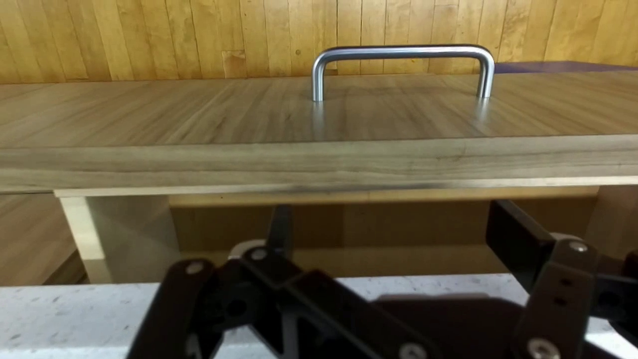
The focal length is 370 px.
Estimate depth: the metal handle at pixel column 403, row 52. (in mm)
207 mm
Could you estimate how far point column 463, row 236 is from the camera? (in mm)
309 mm
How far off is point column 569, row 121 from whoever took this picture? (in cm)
18.0 cm
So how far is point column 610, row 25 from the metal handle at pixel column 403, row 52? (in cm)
94.4 cm
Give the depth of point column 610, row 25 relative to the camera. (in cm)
85.2 cm
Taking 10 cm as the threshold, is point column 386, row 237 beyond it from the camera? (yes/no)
Yes
